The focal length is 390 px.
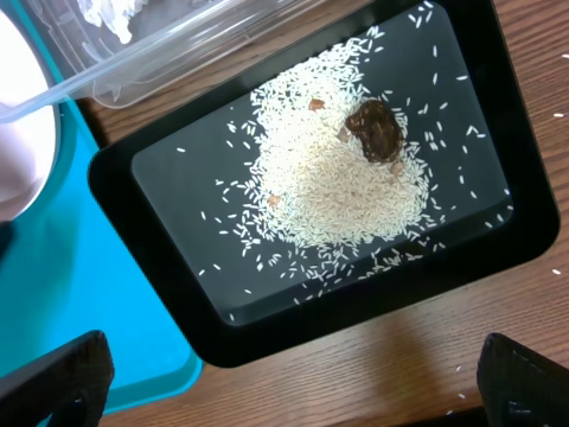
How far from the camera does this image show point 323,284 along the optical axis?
0.310 meters

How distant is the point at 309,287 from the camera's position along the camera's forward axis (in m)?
0.312

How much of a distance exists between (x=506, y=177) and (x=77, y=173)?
32.0cm

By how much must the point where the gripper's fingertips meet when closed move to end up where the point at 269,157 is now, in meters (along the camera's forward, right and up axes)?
(0.186, -0.012, 0.075)

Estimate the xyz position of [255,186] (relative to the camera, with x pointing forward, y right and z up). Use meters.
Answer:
(0.289, -0.021, 0.020)

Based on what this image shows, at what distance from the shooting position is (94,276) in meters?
0.330

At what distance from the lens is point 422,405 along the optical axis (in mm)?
335

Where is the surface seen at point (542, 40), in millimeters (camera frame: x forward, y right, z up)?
(240, 166, 111)

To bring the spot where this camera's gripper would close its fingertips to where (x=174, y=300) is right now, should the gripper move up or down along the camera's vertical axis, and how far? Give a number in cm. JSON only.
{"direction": "down", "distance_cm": 3.2}

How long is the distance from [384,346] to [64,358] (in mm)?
289

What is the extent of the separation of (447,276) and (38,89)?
32.1cm

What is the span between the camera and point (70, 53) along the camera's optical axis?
26.9 centimetres

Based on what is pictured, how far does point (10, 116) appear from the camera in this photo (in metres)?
0.187

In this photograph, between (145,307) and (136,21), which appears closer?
(136,21)

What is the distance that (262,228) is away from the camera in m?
0.299

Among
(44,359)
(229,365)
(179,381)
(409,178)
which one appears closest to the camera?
(44,359)

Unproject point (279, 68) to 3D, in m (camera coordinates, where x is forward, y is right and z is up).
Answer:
(0.256, -0.003, 0.097)

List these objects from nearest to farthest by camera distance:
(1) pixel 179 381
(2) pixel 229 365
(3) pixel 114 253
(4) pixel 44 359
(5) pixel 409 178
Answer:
(4) pixel 44 359
(5) pixel 409 178
(2) pixel 229 365
(3) pixel 114 253
(1) pixel 179 381

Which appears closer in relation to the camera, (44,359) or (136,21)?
(44,359)

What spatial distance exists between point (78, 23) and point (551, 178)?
0.346 meters

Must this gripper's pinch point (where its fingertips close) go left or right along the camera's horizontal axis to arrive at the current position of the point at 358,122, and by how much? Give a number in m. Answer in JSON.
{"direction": "right", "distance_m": 0.047}

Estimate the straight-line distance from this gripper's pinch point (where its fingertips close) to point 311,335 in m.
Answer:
0.208

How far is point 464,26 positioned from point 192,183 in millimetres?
213

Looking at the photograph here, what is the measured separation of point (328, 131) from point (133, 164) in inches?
5.86

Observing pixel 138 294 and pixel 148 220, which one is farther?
pixel 138 294

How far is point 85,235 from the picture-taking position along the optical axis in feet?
1.044

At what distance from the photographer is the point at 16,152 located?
0.296 metres
